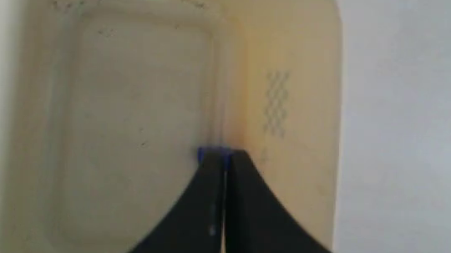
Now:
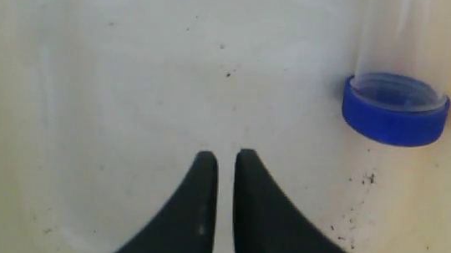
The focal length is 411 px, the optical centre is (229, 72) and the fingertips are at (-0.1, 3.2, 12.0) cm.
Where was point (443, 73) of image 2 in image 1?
[236, 139]
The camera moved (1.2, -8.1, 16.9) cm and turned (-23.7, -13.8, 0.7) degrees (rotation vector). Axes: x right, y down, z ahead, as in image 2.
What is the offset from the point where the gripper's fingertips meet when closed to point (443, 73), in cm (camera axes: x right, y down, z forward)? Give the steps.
Same point in image 1: (236, 139)
Lens distortion: small
Corrected for the turn = (236, 139) rotated by (23.7, 13.8, -0.7) degrees = (340, -36)
Parallax in y = -36 − 73 = -109 px
Pixels from centre = -36 − 72 = -108 px
Depth = (focal length × move down − pixels from centre × move ahead) ÷ parallax = (411 × (-8.1) − (-108) × 16.9) ÷ (-109) = (-3329.1 − (-1825.2)) ÷ (-109) = -1503.9 ÷ (-109) = 13.8 cm
Right of the camera = (x − centre x) × depth ÷ focal length = (443 − 229) × 13.8 ÷ 411 = 7.2 cm
Down from the camera = (y − centre y) × depth ÷ focal length = (73 − 72) × 13.8 ÷ 411 = 0.0 cm
Offset = (right, down, depth) − fingertips = (7.2, 0.0, 13.8) − (-0.1, 3.2, 12.0) = (7.3, -3.2, 1.8) cm
Is that point where the fingertips would close? no
